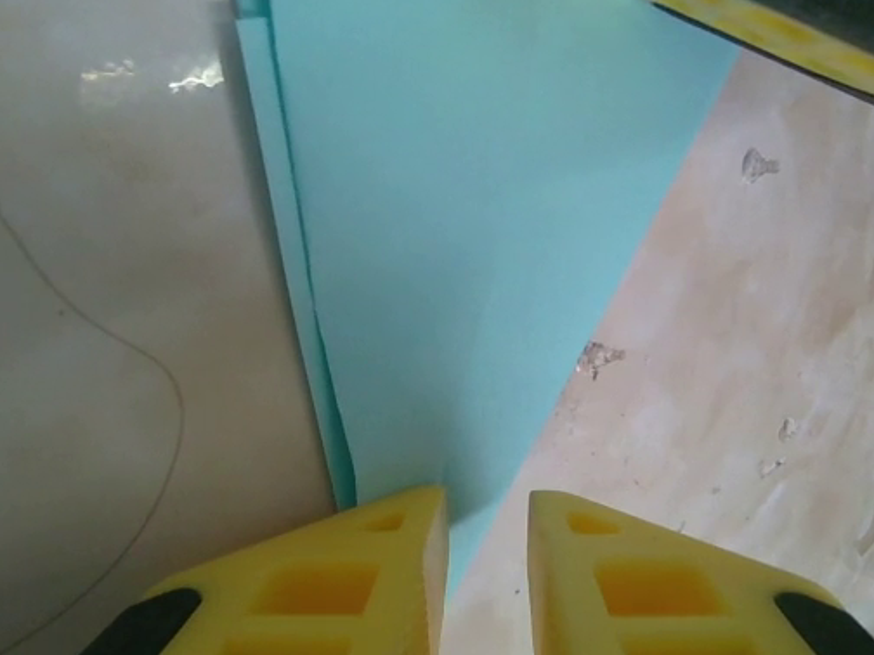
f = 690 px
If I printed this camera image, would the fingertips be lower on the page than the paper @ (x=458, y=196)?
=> Yes.
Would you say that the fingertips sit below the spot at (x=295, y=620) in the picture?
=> No.
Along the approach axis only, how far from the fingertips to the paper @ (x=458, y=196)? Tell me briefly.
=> Depth-wise, along the approach, the paper @ (x=458, y=196) lies in front of the fingers by 1.5 cm.
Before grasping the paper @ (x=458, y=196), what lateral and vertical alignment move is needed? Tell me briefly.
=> To aim the arm at the paper @ (x=458, y=196), jog it 0.4 cm left and 4.2 cm up.
